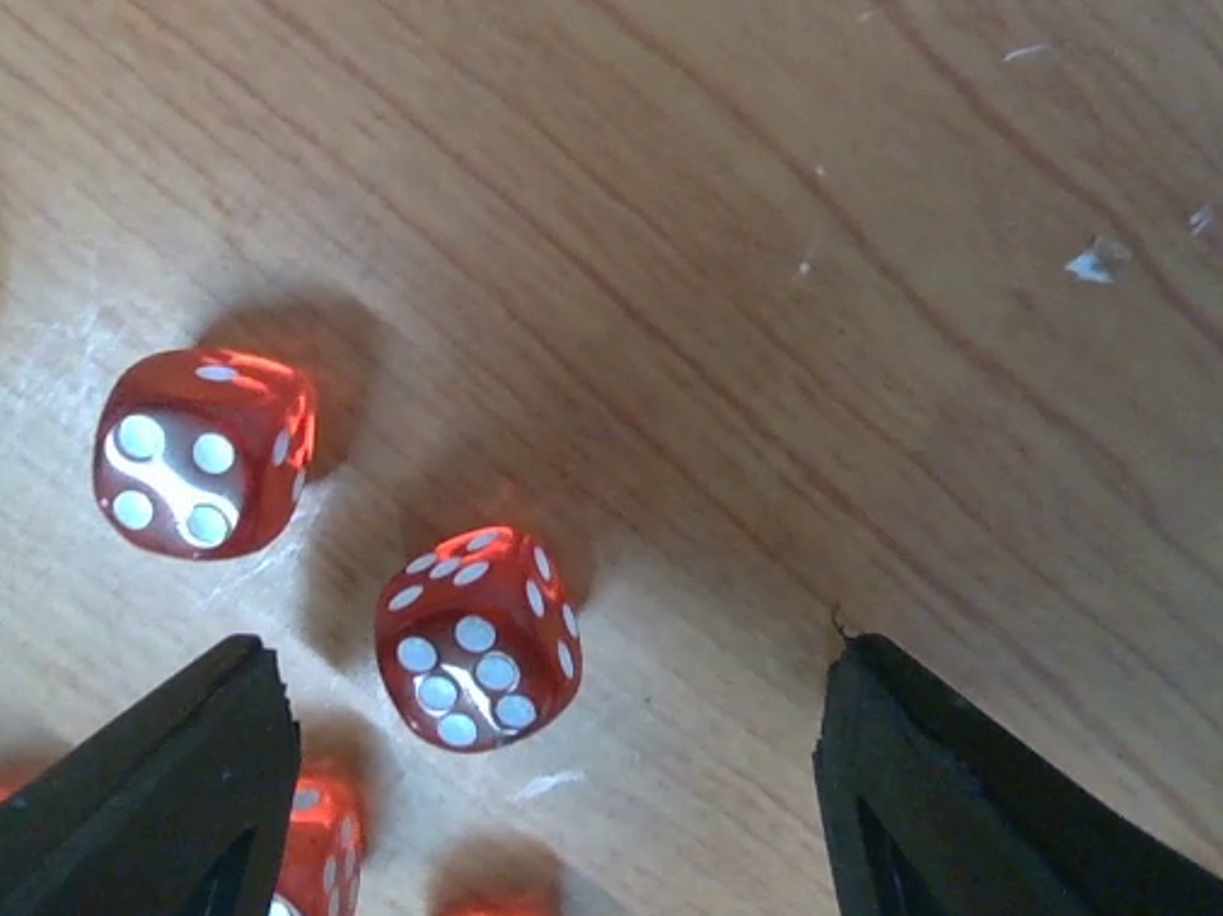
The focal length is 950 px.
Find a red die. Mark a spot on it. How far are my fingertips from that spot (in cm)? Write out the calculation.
Where the fingertips would meet: at (553, 682), depth ≈ 9.5 cm
Red die: at (206, 438), depth ≈ 8.2 cm
Ahead = object depth - fingertip depth = 8.2 - 9.5 = -1.3 cm
Right of the fingertips ≈ -3.0 cm
Down from the fingertips ≈ -2.6 cm
Straight-line distance = sqrt(ahead^2 + right^2 + down^2) = sqrt((-1.3)^2 + (-3.0)^2 + (-2.6)^2) = 4.2 cm
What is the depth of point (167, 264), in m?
0.09
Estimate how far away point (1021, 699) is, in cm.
9.7
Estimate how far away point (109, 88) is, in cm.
9.0
